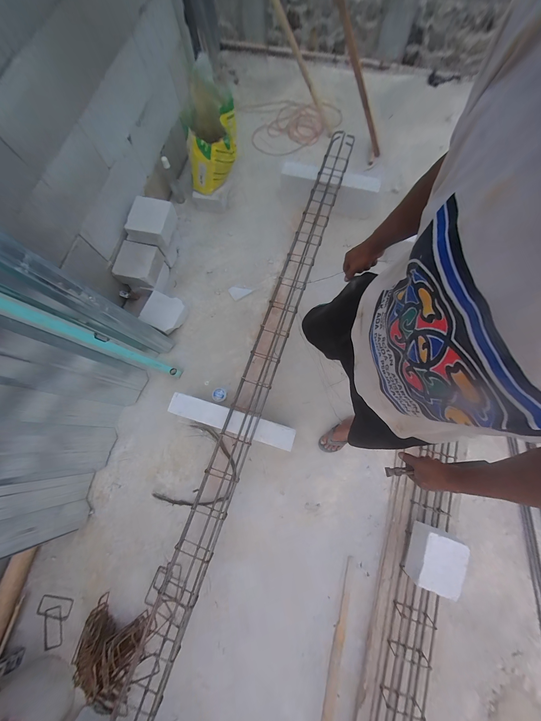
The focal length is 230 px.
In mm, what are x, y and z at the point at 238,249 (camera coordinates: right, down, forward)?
(-235, -817, 1714)

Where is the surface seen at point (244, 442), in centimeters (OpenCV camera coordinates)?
(-12.0, 38.1, 107.8)

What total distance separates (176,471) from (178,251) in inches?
55.77

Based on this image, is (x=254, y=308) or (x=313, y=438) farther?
(x=254, y=308)

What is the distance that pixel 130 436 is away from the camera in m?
1.396

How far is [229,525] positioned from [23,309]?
1.297 metres

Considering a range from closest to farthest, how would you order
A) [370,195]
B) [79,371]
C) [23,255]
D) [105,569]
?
[23,255], [79,371], [105,569], [370,195]

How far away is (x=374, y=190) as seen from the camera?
1.661m

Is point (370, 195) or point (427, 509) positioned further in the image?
point (370, 195)

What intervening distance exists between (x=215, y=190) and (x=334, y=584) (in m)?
2.419

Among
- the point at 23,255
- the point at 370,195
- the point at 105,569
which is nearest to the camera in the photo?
the point at 23,255

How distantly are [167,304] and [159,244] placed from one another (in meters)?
0.415

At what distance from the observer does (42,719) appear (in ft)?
3.322

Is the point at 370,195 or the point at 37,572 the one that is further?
the point at 370,195

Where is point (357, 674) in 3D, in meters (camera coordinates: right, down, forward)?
(0.399, 1.436, 1.062)

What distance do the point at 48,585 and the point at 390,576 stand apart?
1.746 meters

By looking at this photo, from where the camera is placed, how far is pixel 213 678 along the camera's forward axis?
110.4 centimetres

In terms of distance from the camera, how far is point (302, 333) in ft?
4.367

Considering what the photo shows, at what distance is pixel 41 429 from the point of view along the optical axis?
1.039m

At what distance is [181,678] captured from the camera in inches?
42.59

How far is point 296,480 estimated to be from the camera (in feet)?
4.223

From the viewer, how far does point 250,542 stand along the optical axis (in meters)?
1.221

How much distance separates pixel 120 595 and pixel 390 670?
1307 mm
